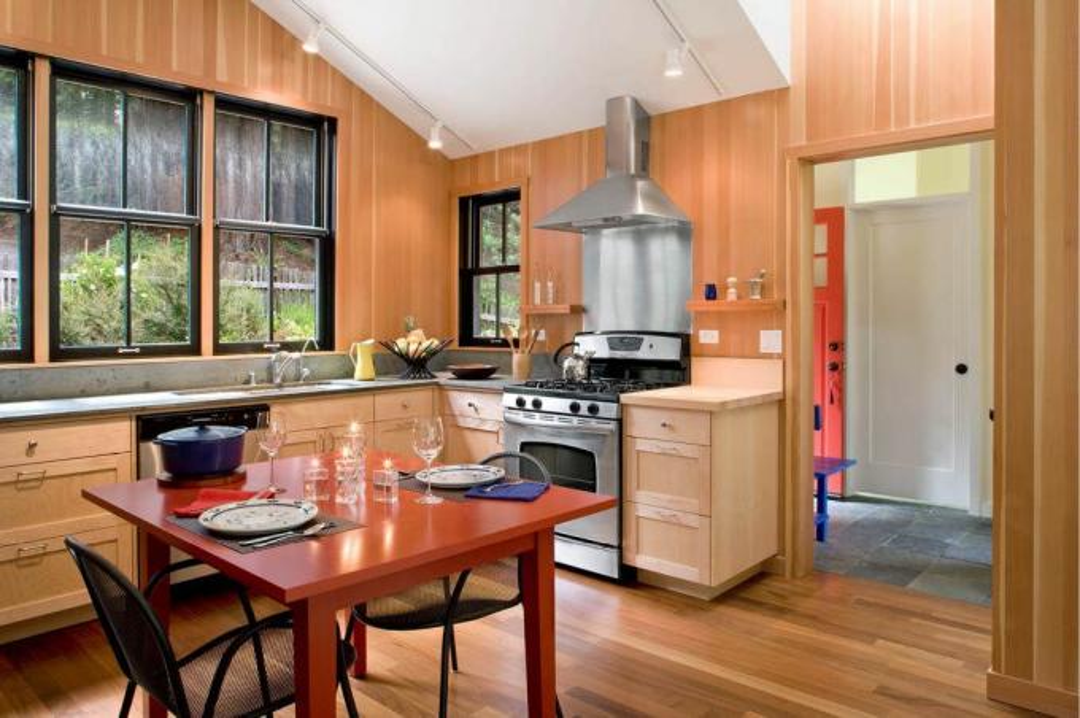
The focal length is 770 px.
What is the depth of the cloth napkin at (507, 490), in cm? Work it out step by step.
Endpoints: (469, 489), (545, 492)
True size: about 20.9 cm
Size in pixels = sqrt((545 - 469)^2 + (492 - 489)^2) = 76 px
Distance from the camera = focal length * true size / size in pixels = 770 * 20.9 / 76 = 211.7 cm
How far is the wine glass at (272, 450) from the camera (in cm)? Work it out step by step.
Endpoints: (280, 418), (269, 486)
True size: about 20.7 cm
Size in pixels = sqrt((280 - 269)^2 + (486 - 418)^2) = 69 px
Distance from the camera = focal length * true size / size in pixels = 770 * 20.7 / 69 = 231.0 cm
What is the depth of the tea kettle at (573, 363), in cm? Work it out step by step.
Endpoints: (552, 357), (593, 357)
True size: about 23.9 cm
Size in pixels = 593 - 552 = 41 px
Distance from the camera = focal length * true size / size in pixels = 770 * 23.9 / 41 = 448.9 cm
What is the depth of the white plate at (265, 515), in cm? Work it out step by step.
Endpoints: (197, 520), (319, 512)
True size: about 29.1 cm
Size in pixels = sqrt((319 - 197)^2 + (520 - 512)^2) = 122 px
Distance from the camera = focal length * true size / size in pixels = 770 * 29.1 / 122 = 183.7 cm
